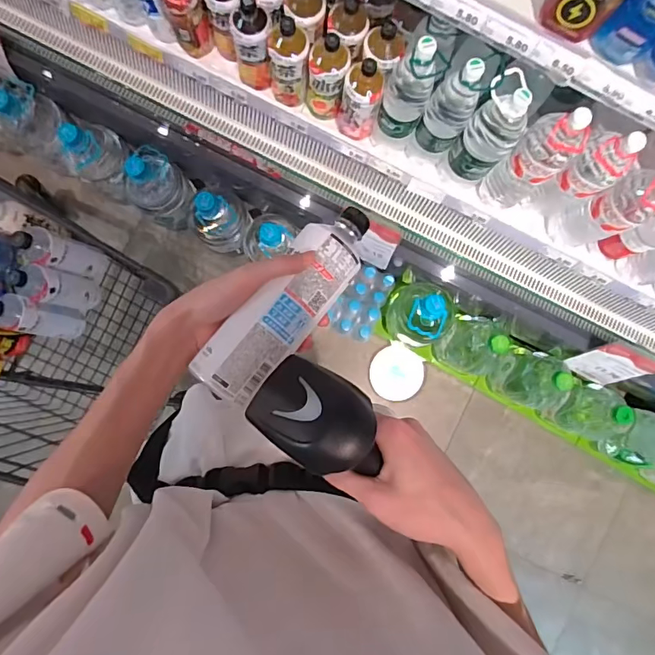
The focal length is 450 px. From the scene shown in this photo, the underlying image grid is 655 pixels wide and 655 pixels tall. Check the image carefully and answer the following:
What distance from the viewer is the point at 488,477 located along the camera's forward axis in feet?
4.72

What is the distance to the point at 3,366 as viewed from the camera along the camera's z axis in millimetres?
941

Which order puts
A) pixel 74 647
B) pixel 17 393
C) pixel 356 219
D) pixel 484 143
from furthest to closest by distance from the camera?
1. pixel 17 393
2. pixel 484 143
3. pixel 356 219
4. pixel 74 647

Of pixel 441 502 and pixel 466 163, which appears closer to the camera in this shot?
pixel 441 502

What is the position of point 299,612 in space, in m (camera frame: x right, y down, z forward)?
(-0.018, 0.183, 0.286)

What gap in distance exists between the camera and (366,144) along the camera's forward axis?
1.05 m

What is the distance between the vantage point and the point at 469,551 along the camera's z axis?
311mm

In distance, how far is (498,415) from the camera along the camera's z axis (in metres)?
1.40

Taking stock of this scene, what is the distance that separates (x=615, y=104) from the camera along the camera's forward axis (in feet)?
2.36

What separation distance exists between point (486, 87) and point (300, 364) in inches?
26.72

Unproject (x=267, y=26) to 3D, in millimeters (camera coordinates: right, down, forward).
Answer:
(-118, -588, 876)

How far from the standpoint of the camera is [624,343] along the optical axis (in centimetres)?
105.6

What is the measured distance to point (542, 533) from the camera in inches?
56.70

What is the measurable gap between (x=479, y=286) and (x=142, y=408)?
1.08 m

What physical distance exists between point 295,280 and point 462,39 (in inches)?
27.45

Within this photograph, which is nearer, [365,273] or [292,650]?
[292,650]

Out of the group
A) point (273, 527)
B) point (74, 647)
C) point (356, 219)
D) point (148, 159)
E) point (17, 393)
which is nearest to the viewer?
point (74, 647)

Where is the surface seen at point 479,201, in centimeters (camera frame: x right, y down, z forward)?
(36.4, -30.1, 107.1)

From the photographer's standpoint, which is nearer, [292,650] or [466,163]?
[292,650]

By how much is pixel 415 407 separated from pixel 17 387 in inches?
42.18

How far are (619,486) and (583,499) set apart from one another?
197 millimetres

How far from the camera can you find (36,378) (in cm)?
101.5

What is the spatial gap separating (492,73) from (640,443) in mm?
1113
